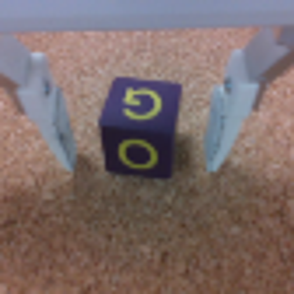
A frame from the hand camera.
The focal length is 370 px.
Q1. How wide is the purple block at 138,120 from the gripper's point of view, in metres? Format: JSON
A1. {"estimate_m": 0.033}

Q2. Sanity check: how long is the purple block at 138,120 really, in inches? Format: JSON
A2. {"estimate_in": 1.8}

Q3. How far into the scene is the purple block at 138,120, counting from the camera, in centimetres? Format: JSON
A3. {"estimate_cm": 16.7}

